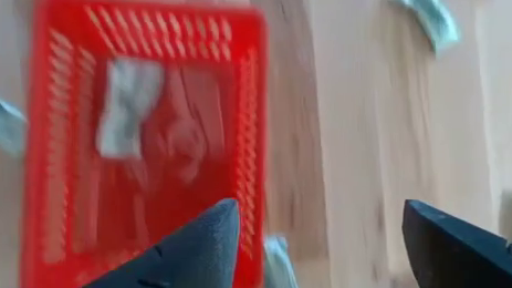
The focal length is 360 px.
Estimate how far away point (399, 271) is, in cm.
26.2
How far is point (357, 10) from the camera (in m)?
0.27
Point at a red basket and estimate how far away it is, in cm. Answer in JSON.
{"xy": [104, 205], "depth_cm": 22.4}
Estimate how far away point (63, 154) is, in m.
0.21
